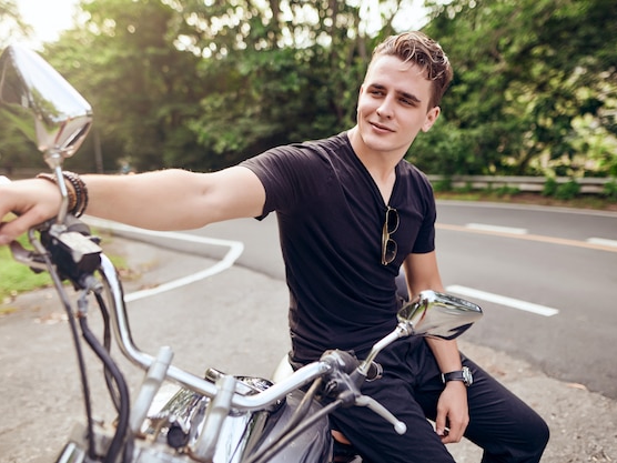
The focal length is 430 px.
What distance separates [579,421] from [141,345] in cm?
333

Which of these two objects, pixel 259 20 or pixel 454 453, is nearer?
pixel 454 453

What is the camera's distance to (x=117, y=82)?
24.4 metres

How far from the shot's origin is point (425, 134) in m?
13.5

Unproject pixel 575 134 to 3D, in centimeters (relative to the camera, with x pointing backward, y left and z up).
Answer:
(-1173, -737, 267)

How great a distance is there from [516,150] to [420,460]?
13793 millimetres

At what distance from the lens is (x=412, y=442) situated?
134 cm

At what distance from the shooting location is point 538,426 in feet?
5.31

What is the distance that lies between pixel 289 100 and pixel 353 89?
3.49 metres

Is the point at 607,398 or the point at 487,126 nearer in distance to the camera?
the point at 607,398

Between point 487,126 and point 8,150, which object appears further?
point 8,150

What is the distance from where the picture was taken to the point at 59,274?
2.55 ft

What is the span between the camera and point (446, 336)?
3.78ft

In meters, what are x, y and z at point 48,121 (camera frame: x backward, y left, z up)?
(-0.73, 0.45, 0.19)

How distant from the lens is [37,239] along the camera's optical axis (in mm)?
769

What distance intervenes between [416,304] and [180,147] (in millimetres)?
23520

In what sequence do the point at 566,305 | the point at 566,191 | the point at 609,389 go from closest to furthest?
the point at 609,389 < the point at 566,305 < the point at 566,191

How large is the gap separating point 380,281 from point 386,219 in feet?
0.78

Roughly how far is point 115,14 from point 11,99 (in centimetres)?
2699

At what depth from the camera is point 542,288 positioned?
500 centimetres

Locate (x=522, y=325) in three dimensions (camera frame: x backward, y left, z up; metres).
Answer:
(-3.98, -2.00, -0.88)

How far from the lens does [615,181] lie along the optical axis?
1059 cm

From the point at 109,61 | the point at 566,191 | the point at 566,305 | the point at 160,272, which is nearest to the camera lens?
the point at 566,305
